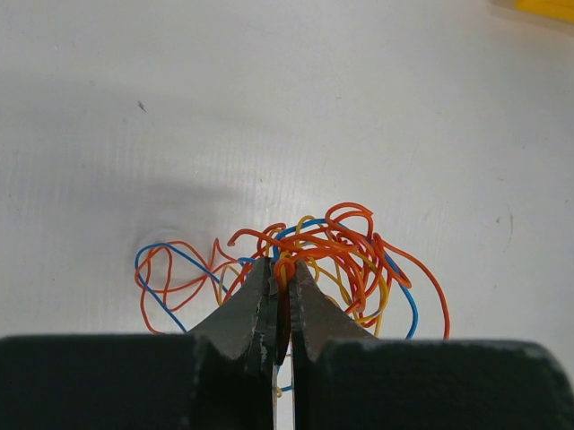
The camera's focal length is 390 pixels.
Comparing pixel (x=360, y=227) and pixel (x=186, y=81), the smaller distance from the camera belongs to pixel (x=186, y=81).
Of the two, pixel (x=567, y=217) and pixel (x=408, y=157), the one nearest the camera is pixel (x=408, y=157).
Pixel (x=408, y=157) lies at a distance from pixel (x=317, y=321) of about 24.5 cm.
From where the picture was taken, pixel (x=317, y=321) is about 8.4 cm away.
The distance from the camera to pixel (x=532, y=266) is 35.6 cm.
The camera is separated from pixel (x=59, y=320) by 23.6 cm.
